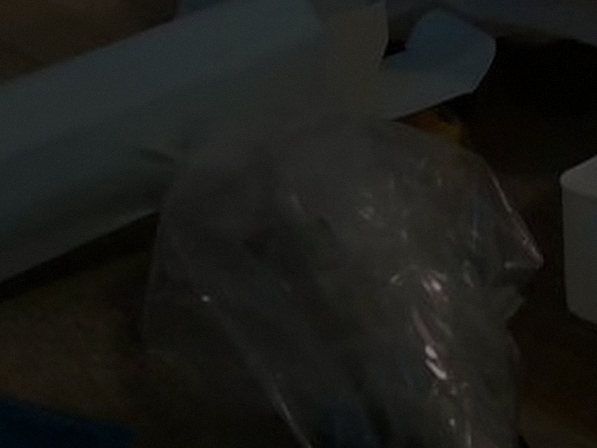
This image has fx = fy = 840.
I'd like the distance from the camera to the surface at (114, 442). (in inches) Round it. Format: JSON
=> {"estimate_in": 4}
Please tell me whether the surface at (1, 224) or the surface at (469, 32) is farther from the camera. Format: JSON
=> {"estimate": "surface at (469, 32)"}
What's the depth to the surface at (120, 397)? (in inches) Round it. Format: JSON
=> {"estimate_in": 6}
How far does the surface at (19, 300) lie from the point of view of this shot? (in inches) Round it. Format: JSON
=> {"estimate_in": 6}
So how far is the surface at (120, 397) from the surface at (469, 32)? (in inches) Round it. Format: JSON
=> {"estimate_in": 4}
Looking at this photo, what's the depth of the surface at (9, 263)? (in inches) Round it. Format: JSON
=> {"estimate_in": 5}
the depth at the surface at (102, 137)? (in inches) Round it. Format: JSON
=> {"estimate_in": 5}
